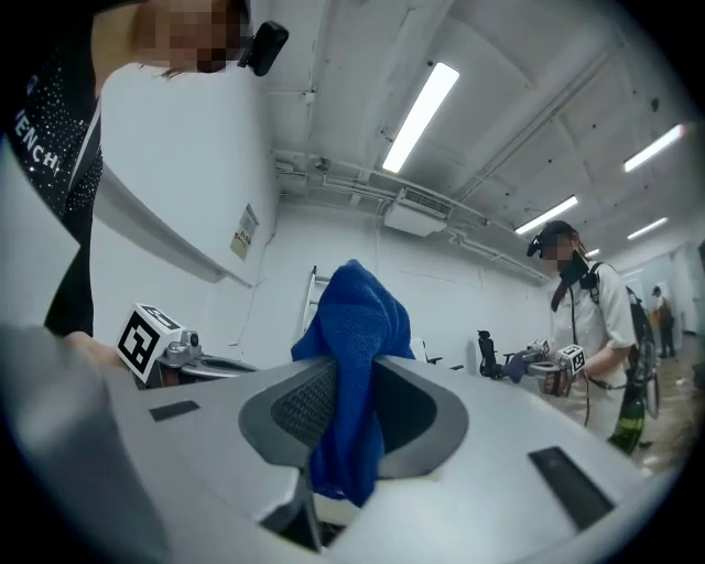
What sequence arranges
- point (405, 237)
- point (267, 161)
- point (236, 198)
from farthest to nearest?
point (405, 237) > point (267, 161) > point (236, 198)

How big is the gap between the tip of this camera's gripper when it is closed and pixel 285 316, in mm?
2427

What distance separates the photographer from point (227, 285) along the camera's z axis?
1.680m

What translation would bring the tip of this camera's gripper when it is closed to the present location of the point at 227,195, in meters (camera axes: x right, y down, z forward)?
(-1.130, -0.785, 1.096)

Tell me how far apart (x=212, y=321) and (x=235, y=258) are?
0.723m

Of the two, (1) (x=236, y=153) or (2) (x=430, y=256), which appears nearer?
(1) (x=236, y=153)

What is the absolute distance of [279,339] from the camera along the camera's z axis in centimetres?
214.8

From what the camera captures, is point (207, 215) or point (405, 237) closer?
point (207, 215)

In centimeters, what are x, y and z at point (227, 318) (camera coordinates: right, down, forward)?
(-152.8, 50.7, 170.6)

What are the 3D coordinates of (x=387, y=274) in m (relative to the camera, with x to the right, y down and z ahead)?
(0.572, -0.038, 2.861)

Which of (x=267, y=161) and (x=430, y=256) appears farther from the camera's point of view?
(x=430, y=256)

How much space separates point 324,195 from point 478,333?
3944 mm

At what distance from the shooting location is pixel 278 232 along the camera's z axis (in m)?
2.612

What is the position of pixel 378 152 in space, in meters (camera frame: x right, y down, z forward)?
(0.316, -1.628, 1.881)

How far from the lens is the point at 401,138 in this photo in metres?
1.339

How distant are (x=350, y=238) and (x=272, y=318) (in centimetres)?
181.5

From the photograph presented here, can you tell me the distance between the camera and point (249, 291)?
2.220 m

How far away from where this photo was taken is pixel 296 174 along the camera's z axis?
2235mm

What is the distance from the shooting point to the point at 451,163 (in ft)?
6.728

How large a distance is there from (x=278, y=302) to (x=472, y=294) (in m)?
3.804

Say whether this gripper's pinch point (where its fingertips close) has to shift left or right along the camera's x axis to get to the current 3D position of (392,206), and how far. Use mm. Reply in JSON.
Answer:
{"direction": "right", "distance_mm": 631}

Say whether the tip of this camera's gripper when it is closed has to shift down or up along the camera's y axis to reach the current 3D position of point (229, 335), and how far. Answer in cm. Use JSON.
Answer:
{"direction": "down", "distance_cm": 68.4}

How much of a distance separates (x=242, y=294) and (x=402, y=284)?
2528mm

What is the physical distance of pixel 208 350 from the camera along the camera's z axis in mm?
1356

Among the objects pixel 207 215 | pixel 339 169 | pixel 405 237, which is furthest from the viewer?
pixel 405 237

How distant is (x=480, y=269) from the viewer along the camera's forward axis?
3509 mm

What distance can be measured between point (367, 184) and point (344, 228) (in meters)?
0.847
